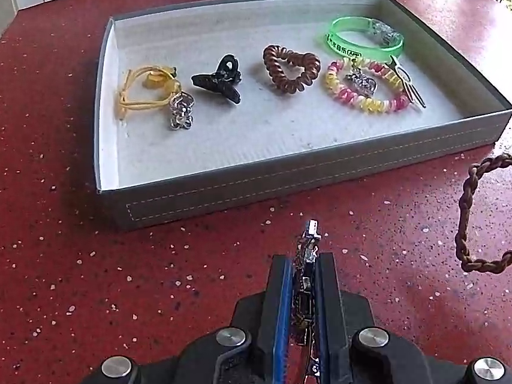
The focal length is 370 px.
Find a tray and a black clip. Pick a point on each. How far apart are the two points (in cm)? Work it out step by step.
Tray: at (271, 145), depth ≈ 24.3 cm
Black clip: at (222, 83), depth ≈ 25.8 cm
Difference in the image plane ≈ 6.0 cm
Depth difference = 25.8 - 24.3 = 1.5 cm
Total distance = √(difference in the image plane² + depth difference²) = √(6.0² + 1.5²) = 6.2 cm
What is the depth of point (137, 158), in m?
0.23
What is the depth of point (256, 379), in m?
0.07
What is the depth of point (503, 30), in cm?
45.6
